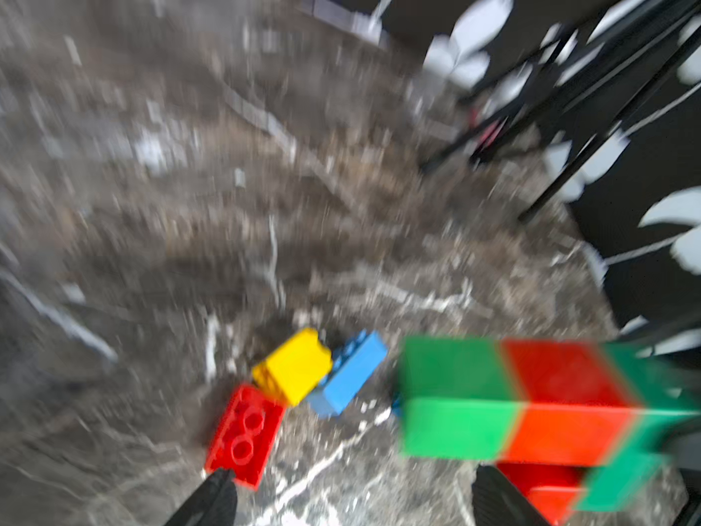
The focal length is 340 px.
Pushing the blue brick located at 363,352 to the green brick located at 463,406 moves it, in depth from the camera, closer
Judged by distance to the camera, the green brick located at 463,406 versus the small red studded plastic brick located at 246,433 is closer.
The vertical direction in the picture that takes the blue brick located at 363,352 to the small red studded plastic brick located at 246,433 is down.
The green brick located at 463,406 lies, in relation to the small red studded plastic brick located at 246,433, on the right side of it in the image.
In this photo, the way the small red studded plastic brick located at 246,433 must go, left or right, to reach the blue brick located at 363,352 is right.
